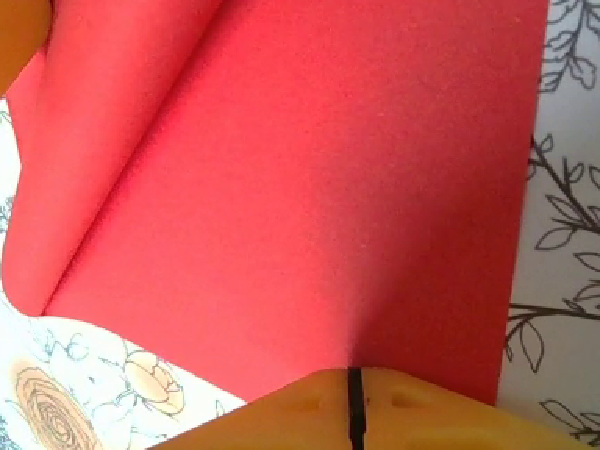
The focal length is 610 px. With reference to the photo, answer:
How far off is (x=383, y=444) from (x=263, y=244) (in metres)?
0.04

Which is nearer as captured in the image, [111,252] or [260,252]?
[260,252]

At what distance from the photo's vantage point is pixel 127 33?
3.04 inches

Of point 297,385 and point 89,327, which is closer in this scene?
point 297,385

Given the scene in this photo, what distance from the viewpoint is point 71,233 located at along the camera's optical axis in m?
0.11

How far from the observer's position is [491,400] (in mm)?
81

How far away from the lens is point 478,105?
0.06m

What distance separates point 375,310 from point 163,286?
0.04m

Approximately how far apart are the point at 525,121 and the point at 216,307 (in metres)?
0.06

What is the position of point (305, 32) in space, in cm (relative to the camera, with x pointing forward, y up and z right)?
(7.2, 2.3, 0.1)

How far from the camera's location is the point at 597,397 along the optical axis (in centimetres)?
7.2

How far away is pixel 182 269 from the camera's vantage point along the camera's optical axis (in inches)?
4.21

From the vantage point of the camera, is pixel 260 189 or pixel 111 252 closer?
pixel 260 189

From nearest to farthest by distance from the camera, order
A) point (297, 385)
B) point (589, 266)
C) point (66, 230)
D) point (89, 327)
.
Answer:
1. point (589, 266)
2. point (297, 385)
3. point (66, 230)
4. point (89, 327)

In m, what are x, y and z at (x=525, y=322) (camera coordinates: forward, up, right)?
(0.073, -0.012, 0.027)

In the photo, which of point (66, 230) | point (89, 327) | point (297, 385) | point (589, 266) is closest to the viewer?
point (589, 266)

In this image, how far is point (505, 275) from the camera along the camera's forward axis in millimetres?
72

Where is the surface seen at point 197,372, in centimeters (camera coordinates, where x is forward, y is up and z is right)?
(12.0, -2.8, -1.9)

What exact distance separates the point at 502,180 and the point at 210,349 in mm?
66

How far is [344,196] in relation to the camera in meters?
0.08

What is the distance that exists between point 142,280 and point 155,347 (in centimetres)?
1.7

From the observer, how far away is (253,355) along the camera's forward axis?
0.349 feet
